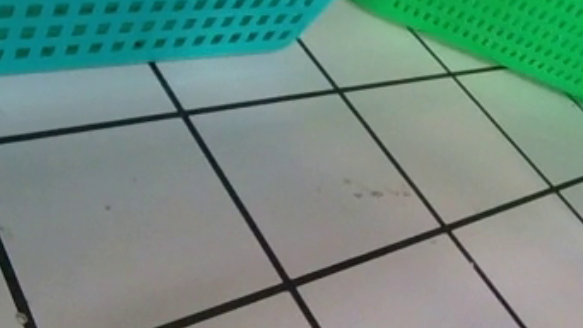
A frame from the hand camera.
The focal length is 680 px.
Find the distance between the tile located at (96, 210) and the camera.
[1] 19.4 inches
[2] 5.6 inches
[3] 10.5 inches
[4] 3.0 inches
[3] 10.5 inches
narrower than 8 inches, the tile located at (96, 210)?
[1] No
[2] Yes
[2] Yes
